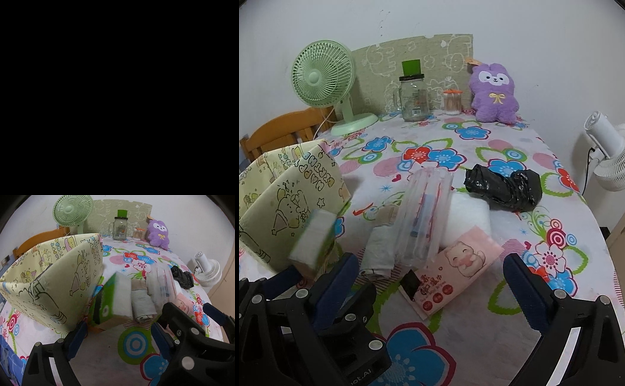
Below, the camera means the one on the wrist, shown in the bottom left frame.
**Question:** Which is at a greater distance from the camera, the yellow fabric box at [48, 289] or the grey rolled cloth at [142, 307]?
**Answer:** grey rolled cloth

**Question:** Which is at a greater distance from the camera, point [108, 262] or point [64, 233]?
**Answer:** point [64, 233]

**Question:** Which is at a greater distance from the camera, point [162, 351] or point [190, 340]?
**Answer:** point [162, 351]

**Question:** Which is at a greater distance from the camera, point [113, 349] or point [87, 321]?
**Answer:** point [87, 321]

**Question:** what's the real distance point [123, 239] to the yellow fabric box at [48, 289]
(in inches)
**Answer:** 19.4

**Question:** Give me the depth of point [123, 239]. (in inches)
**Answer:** 16.6

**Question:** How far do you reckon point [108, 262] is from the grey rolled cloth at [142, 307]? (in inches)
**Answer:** 6.8

